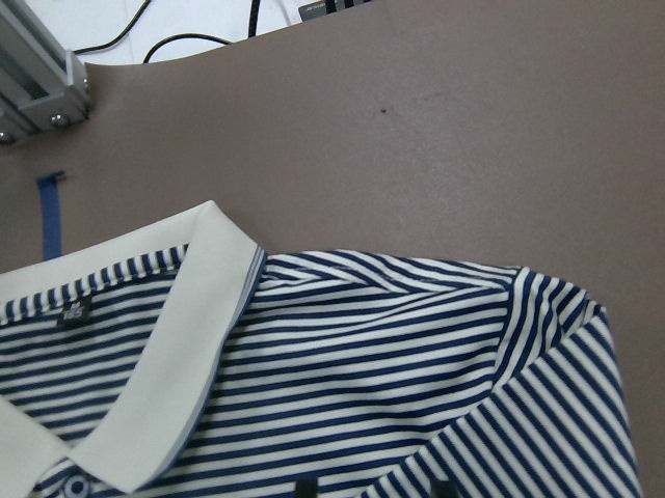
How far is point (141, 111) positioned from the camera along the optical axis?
0.897 feet

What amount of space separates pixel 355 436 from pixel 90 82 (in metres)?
0.238

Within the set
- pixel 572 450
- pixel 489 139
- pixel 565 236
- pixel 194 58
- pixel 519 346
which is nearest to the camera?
pixel 572 450

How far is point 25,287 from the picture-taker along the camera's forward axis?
0.752ft

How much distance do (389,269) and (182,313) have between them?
96 millimetres

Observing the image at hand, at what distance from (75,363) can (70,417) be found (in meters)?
0.024

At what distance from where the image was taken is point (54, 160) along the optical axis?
0.875 ft

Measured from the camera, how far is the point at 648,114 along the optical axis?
0.786 feet

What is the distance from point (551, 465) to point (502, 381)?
0.112ft

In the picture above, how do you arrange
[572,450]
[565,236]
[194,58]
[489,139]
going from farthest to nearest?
[194,58] → [489,139] → [565,236] → [572,450]

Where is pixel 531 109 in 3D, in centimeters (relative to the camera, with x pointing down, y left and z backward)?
(-7.1, -10.2, -24.8)

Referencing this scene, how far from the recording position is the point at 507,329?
201mm

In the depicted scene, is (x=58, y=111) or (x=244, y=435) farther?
(x=58, y=111)

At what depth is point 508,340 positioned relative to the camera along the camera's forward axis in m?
0.200

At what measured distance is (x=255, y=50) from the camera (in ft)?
0.928

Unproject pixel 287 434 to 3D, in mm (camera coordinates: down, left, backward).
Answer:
(78, 19, -200)

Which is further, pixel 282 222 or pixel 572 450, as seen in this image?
pixel 282 222

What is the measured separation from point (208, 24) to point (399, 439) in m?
0.403

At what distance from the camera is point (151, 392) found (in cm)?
20.6

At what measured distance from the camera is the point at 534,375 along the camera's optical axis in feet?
0.605

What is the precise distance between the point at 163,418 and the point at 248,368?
1.55 inches

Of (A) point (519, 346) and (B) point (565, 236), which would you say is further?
(B) point (565, 236)

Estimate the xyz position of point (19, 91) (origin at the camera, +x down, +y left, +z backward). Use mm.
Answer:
(-79, 160, -243)
